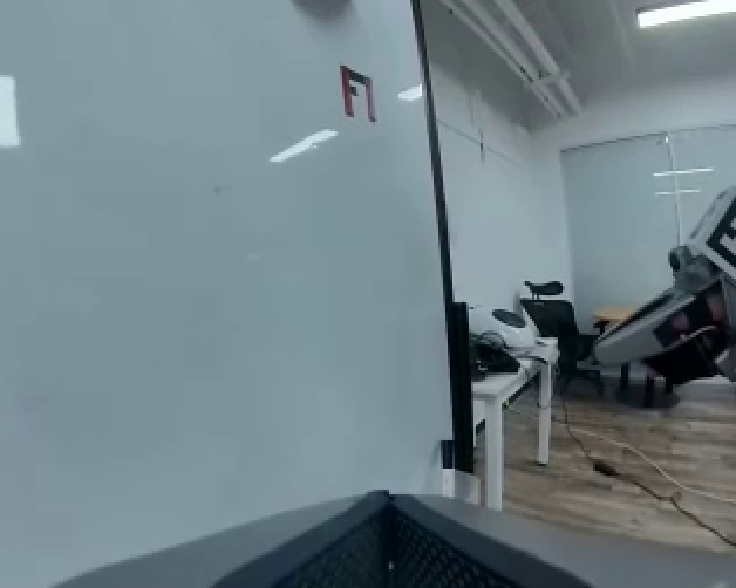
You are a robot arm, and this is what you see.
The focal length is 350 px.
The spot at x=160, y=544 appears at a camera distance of 18.9 centimeters.
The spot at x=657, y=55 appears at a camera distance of 229.6 centimeters.
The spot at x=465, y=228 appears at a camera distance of 221.1 centimeters.
